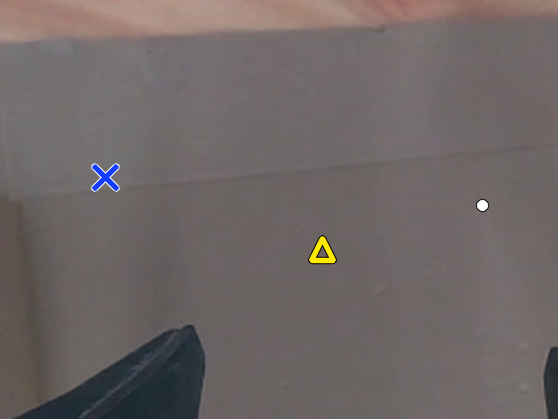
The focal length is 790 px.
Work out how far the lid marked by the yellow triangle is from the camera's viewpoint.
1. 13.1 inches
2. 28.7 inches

1.

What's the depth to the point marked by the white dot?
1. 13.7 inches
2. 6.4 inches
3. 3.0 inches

1.

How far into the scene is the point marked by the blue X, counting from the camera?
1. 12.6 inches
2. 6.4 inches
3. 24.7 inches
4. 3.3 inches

1.

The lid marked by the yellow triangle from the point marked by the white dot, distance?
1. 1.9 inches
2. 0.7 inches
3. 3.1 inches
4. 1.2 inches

3.

